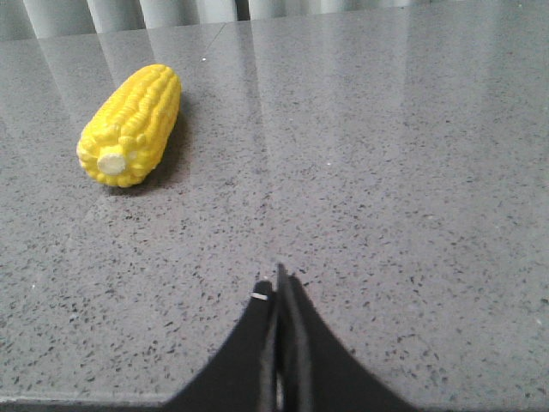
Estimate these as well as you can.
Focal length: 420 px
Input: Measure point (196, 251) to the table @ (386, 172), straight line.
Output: 5.0 inches
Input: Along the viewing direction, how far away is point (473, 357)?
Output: 6.1 inches
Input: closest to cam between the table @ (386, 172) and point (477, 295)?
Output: point (477, 295)
